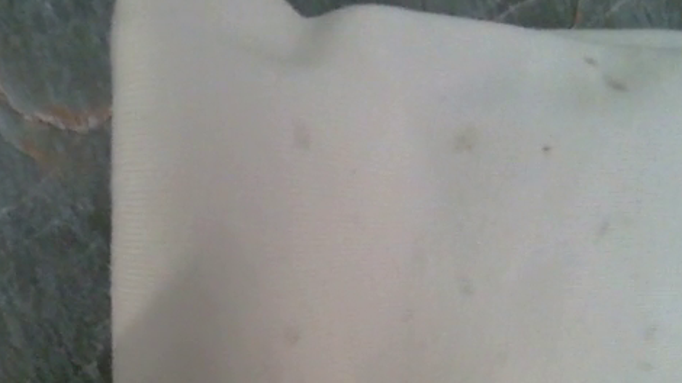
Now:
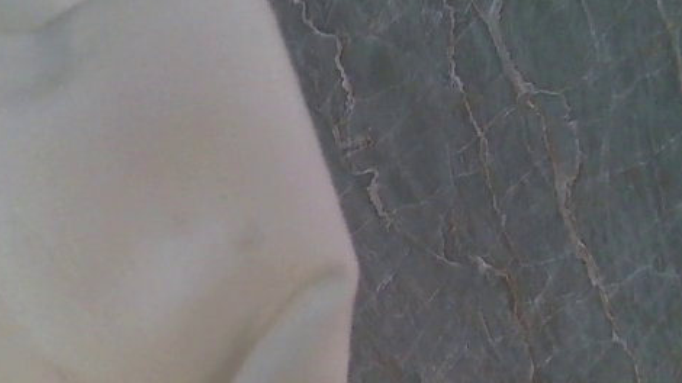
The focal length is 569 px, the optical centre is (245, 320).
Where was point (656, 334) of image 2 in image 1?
out of view
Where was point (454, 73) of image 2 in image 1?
out of view
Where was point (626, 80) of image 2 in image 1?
out of view
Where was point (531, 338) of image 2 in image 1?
out of view
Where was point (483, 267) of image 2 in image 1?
out of view
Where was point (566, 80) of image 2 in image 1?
out of view
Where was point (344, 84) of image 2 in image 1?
out of view
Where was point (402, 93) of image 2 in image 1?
out of view
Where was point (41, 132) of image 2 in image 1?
out of view
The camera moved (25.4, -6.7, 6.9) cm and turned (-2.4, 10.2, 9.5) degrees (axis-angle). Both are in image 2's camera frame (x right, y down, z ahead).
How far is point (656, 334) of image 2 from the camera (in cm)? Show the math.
In image 1: out of view, so can't triangulate
Depth by eye ~ 20.6 cm
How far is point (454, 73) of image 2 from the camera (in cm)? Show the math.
In image 1: out of view, so can't triangulate
Depth by eye ~ 15.8 cm
